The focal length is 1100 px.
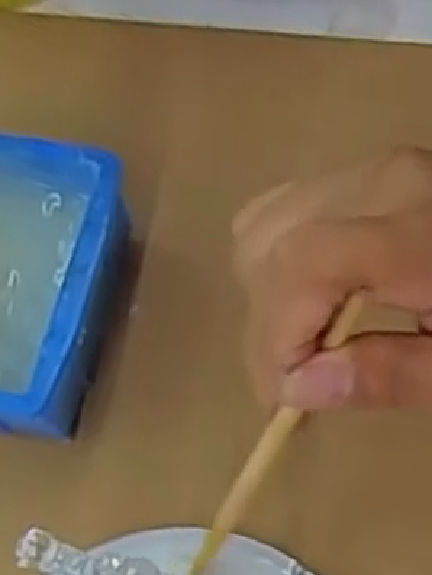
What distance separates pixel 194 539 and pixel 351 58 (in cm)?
20.6

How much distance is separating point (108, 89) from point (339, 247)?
0.736ft

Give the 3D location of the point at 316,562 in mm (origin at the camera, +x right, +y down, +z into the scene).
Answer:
(33, 90, 355)

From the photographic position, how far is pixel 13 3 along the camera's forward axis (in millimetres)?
484

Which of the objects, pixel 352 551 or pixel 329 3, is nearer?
pixel 352 551

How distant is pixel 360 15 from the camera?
1.508ft

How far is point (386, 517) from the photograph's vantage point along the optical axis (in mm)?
359

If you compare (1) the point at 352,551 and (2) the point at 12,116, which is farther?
(2) the point at 12,116

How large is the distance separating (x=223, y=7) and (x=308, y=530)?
22.3 centimetres

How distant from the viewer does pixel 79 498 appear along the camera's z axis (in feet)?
1.35

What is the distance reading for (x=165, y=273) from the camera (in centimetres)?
41.3

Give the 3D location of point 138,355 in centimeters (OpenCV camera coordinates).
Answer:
(-2.8, 2.5, 41.1)

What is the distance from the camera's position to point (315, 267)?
0.810 feet

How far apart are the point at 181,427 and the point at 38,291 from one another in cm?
7.5

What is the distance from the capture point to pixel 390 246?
250 mm

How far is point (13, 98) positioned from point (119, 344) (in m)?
0.11

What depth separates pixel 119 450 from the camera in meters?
0.41

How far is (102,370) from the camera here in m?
0.41

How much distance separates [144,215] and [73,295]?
0.07m

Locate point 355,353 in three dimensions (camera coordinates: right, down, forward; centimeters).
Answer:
(3.4, 1.6, 26.4)
